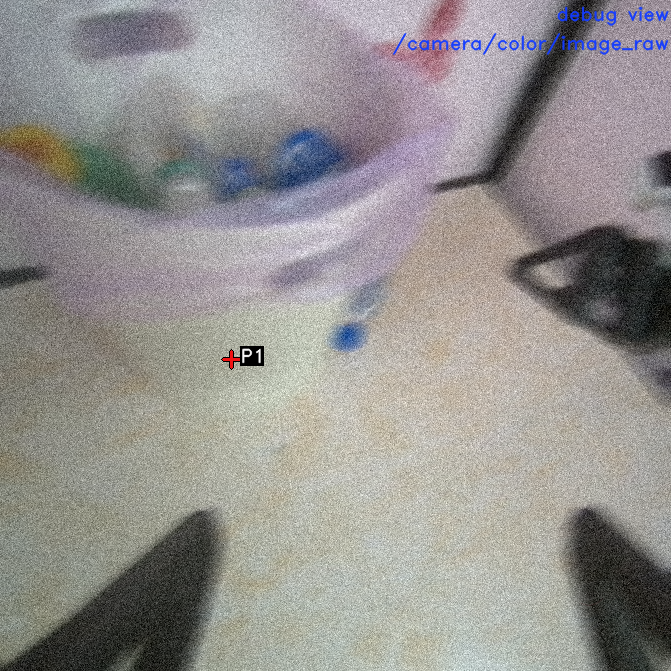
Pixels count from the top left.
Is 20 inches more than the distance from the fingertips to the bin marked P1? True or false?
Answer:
True.
